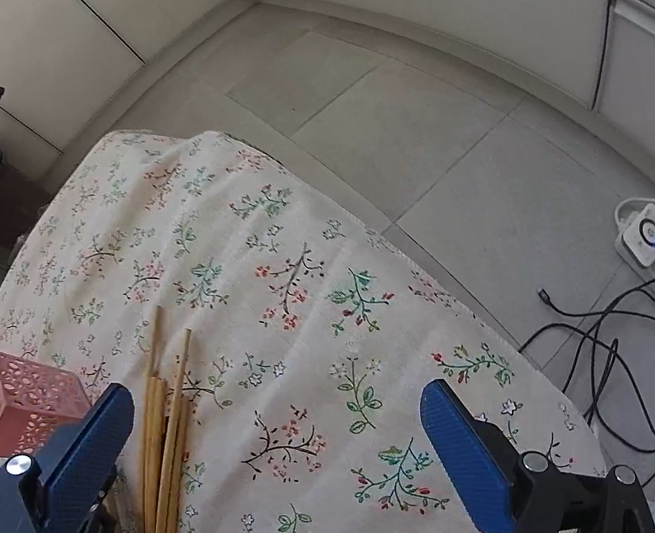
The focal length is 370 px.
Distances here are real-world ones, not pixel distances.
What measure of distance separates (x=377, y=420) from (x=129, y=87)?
1233 mm

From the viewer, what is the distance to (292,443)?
8.13 inches

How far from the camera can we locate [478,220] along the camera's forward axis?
0.501 metres

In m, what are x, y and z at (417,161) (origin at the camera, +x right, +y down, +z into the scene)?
(0.150, -0.170, 0.573)

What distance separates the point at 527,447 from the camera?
15.9cm

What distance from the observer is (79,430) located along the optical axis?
0.072 m

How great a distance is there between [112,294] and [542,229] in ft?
1.790

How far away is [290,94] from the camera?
75.3 centimetres

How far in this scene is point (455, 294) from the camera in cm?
47.2

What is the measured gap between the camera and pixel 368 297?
226mm

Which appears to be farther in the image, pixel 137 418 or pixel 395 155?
pixel 395 155

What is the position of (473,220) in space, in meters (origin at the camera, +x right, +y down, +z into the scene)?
(0.213, -0.067, 0.503)

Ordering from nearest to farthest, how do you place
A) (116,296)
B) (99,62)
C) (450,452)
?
(450,452), (116,296), (99,62)

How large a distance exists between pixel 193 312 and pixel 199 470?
121mm

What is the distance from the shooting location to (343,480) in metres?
0.187

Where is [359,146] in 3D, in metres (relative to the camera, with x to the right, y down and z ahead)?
(0.061, -0.210, 0.625)

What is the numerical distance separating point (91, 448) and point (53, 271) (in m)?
0.407

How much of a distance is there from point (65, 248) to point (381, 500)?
437mm

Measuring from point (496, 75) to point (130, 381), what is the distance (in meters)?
0.746

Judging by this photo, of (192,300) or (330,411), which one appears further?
(192,300)

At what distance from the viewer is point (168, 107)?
940 mm

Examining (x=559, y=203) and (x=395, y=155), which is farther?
(x=395, y=155)

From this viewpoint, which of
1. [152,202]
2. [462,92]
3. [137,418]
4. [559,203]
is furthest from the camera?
[462,92]
